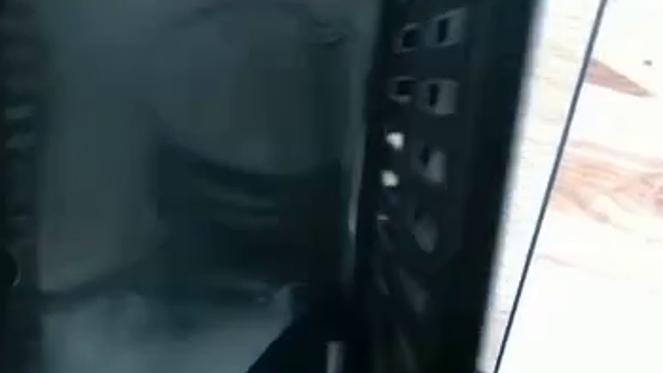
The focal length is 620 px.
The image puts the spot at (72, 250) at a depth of 158 millimeters.
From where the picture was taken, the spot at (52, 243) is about 157 millimeters away.
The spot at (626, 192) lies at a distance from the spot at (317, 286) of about 133 millimeters.
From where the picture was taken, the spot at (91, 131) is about 155 millimeters away.
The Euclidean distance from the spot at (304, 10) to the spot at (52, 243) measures 89 millimeters.
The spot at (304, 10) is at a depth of 153 millimeters.
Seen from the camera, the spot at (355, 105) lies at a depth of 155 millimeters.
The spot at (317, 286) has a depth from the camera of 160 millimeters.
